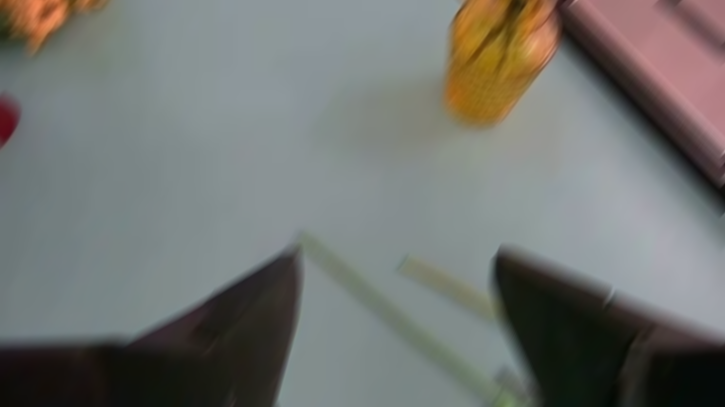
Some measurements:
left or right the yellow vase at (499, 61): right
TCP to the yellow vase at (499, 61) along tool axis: 163mm
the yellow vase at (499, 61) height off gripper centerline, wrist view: up 59mm
